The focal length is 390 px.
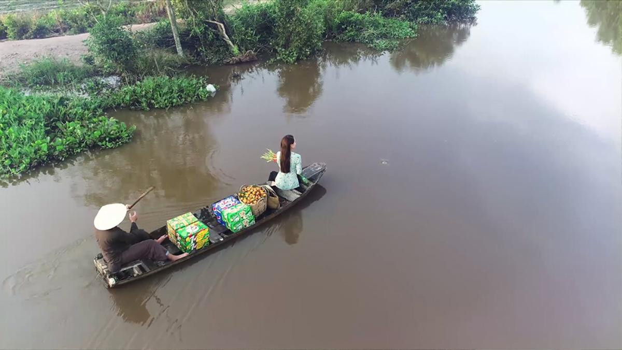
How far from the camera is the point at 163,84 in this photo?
10383 mm

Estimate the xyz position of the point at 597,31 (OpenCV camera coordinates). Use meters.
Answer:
(12.64, -6.34, 17.08)

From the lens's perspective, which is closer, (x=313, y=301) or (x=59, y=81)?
(x=313, y=301)

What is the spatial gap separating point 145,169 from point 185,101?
321 centimetres

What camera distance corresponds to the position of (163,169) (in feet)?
25.5

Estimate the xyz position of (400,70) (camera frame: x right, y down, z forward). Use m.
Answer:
(3.01, -3.54, 13.07)

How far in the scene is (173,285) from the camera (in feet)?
17.6

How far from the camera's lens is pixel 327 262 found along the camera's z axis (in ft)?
19.3

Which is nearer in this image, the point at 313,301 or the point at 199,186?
the point at 313,301

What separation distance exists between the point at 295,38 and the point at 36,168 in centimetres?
890

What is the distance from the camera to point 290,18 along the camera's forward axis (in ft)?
44.7

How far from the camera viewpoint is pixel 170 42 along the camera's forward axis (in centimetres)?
1331

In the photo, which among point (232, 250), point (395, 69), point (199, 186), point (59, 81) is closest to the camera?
point (232, 250)

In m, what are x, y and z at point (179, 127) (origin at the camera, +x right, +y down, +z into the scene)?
(-3.17, -1.14, 9.36)

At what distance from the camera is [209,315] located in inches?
198

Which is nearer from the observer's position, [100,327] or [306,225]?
[100,327]

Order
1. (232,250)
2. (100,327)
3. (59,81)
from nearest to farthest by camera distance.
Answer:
(100,327), (232,250), (59,81)

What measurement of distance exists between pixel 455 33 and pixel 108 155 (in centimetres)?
1483

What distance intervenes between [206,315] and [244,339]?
63cm

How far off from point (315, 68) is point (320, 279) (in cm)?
932

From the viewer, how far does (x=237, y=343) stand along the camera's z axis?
473 cm

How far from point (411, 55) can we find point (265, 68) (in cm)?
549

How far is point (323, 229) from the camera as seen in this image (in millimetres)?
6527
